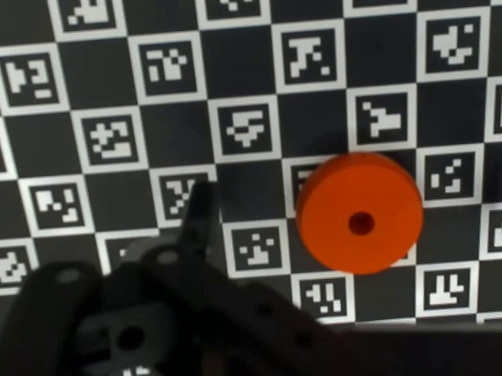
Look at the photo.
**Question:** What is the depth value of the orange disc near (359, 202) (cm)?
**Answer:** 16.0 cm

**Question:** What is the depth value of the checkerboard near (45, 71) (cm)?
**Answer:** 15.8 cm

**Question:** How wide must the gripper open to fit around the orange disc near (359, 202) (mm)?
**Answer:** 36 mm

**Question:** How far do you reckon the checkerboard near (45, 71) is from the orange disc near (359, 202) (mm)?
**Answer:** 97 mm

